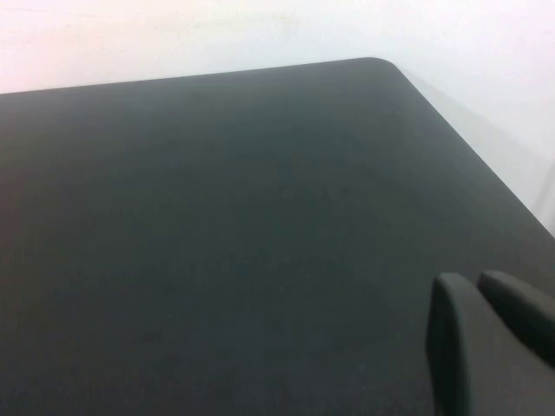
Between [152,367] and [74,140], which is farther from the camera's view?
[74,140]

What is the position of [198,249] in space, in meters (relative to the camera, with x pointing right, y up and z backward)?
(-0.054, -0.026, -0.390)

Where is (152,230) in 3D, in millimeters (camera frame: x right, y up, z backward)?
(-91, -13, -405)

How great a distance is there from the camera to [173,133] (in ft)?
1.674

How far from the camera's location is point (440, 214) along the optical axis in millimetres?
423

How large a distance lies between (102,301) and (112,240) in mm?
59

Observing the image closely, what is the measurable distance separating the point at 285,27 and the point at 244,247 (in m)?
0.313

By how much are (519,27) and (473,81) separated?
0.076 m

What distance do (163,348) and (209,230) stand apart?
0.109 meters

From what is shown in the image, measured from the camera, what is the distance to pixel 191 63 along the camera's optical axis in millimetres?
602

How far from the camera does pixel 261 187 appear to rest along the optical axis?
448 millimetres

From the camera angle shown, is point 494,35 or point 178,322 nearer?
point 178,322

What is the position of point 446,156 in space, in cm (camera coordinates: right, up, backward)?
(16.2, 5.3, -48.6)

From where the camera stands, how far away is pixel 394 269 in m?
0.377

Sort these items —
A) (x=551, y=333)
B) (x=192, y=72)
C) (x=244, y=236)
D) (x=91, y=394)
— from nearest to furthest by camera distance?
1. (x=551, y=333)
2. (x=91, y=394)
3. (x=244, y=236)
4. (x=192, y=72)

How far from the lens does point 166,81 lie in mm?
593

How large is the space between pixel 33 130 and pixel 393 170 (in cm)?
34.4

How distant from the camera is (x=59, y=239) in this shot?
15.60 inches

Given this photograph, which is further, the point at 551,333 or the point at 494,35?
the point at 494,35

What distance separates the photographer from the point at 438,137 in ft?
1.672

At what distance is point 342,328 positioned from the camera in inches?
13.27

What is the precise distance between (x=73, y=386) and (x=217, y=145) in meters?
0.261

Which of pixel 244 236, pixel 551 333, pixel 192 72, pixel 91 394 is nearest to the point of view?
pixel 551 333
